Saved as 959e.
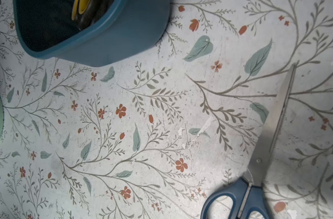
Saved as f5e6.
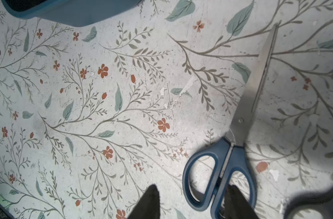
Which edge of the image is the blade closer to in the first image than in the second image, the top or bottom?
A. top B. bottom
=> B
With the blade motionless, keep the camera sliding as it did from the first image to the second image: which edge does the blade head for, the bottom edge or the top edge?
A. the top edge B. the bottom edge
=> A
